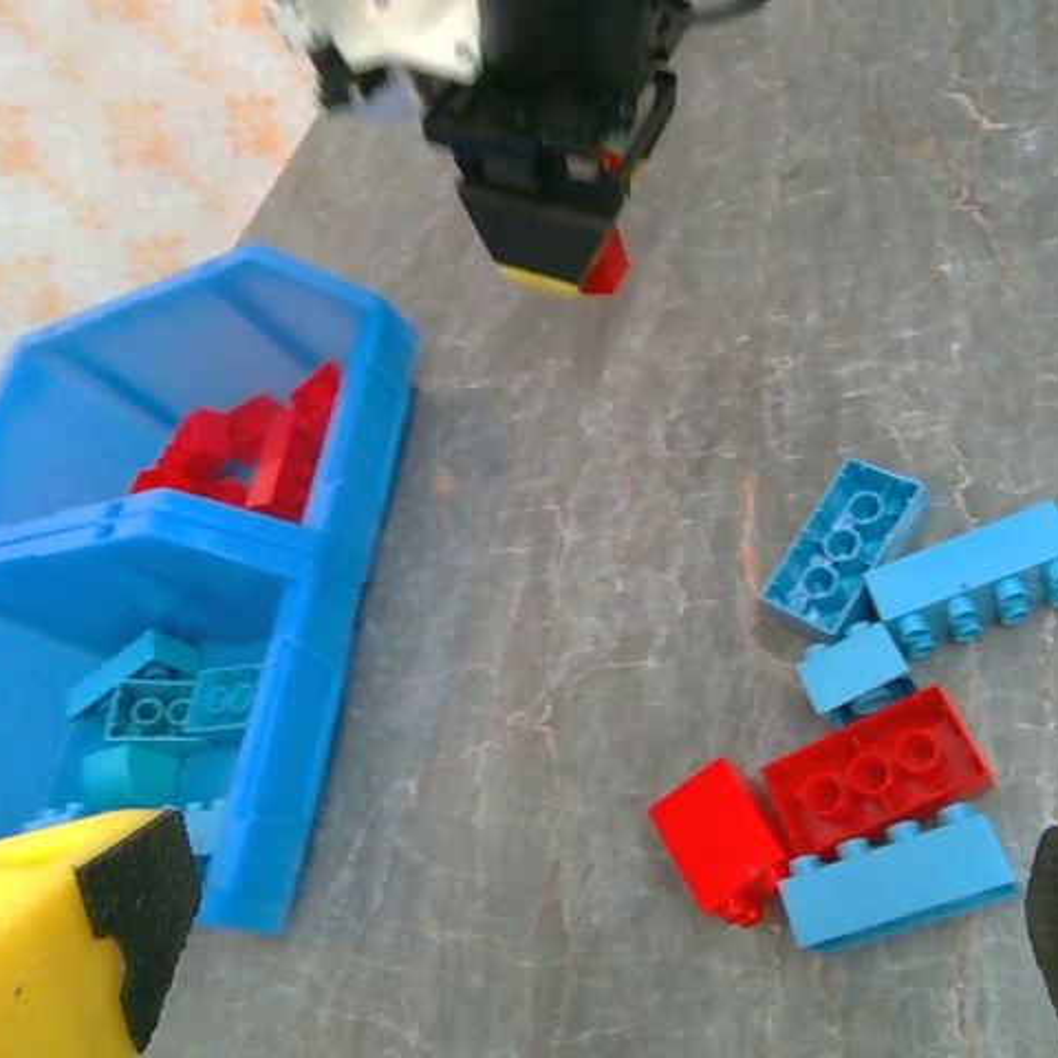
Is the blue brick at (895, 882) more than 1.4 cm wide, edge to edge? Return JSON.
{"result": true}
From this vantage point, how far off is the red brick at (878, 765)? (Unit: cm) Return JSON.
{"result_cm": 27.3}
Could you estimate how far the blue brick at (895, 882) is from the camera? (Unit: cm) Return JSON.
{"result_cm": 24.5}
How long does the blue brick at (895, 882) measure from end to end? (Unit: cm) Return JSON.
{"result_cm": 6.4}
